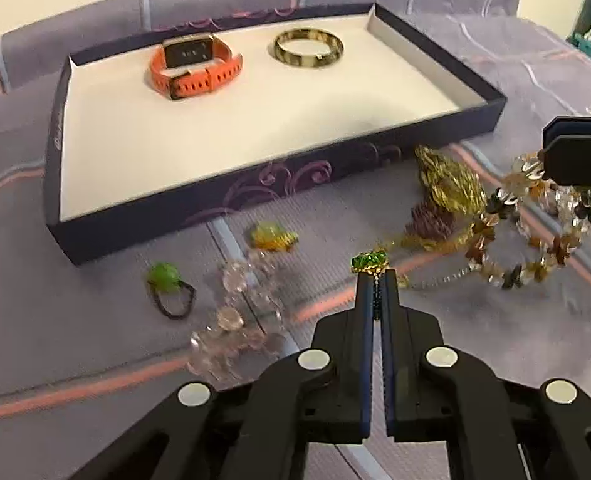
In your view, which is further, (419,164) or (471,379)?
(419,164)

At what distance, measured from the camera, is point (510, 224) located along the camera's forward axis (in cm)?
20.2

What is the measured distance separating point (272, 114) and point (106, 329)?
173 mm

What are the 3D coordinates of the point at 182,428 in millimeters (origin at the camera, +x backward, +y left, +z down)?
(-66, 23, 36)

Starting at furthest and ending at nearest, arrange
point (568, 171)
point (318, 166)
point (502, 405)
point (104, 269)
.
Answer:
point (318, 166), point (104, 269), point (568, 171), point (502, 405)

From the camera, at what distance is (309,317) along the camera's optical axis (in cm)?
17.1

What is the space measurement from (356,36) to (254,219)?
24.3 centimetres

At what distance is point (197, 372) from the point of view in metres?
0.153

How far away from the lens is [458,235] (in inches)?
7.76

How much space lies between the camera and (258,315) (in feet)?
0.558

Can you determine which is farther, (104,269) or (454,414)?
(104,269)

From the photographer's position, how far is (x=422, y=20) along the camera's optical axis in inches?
14.42

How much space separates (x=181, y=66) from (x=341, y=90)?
0.135 m

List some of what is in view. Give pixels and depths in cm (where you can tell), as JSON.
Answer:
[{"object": "green ring", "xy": [167, 282]}, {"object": "purple plaid bedsheet", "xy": [588, 333], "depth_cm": 15.6}, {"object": "orange watch", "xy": [193, 66]}, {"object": "gold bangle", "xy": [306, 47]}, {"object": "dark blue tray", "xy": [268, 182], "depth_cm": 19.6}]

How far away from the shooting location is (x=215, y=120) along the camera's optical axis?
248mm

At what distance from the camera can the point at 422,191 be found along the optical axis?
21.8 cm

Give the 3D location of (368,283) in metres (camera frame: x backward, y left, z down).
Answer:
(-0.114, -0.021, 0.013)

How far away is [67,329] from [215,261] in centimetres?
8.4
